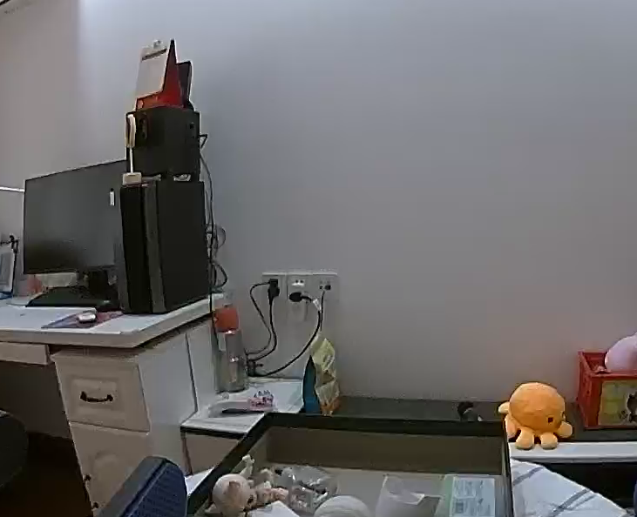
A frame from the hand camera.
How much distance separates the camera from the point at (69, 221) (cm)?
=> Roughly 172.8cm.
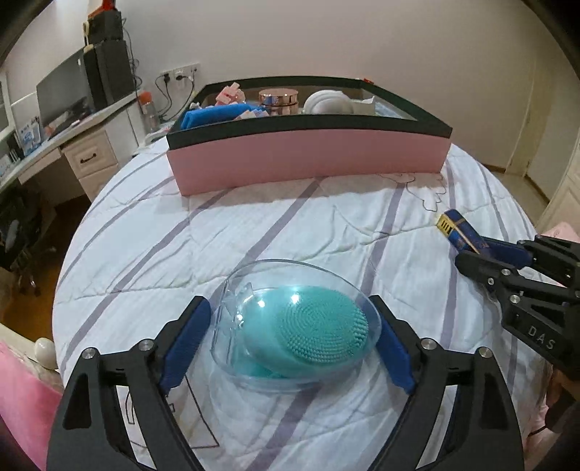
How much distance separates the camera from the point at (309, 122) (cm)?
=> Roughly 15.3cm.
